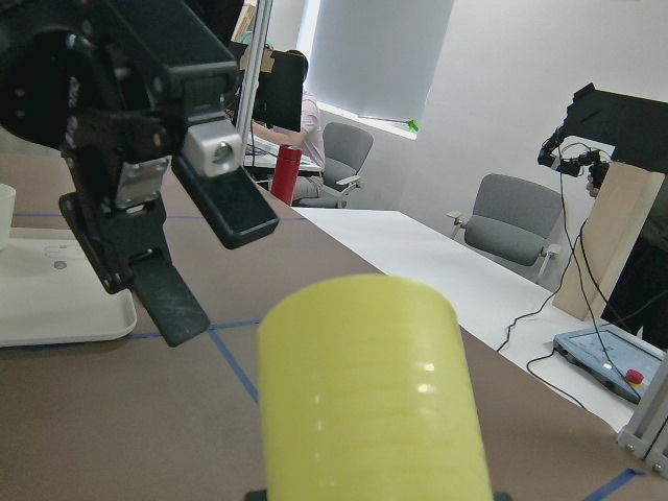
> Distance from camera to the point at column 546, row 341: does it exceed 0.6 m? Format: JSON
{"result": true}
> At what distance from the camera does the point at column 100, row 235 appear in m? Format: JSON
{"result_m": 0.219}
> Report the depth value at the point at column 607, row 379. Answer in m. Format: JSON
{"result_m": 0.921}
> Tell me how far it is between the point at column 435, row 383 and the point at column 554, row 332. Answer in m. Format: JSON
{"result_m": 1.125}
